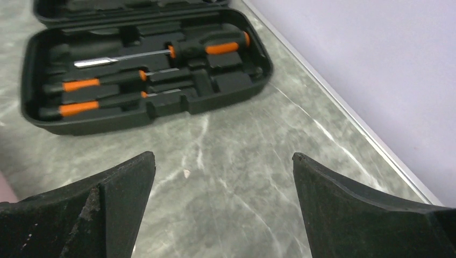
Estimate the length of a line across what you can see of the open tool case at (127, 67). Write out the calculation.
Physical size ≈ 25.8 cm
Edge pixels: (22, 67), (272, 67)
Apparent size = 272 − 22 = 250 px
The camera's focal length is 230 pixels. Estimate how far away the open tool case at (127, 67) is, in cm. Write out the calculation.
Depth = focal length × physical size / apparent size = 230 × 25.8 / 250 = 23.7 cm
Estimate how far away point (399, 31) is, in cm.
23.2
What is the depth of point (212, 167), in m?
0.23
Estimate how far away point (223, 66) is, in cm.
27.0
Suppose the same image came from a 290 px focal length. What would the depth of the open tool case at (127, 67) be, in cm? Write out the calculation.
Depth = focal length × physical size / apparent size = 290 × 25.8 / 250 = 29.9 cm
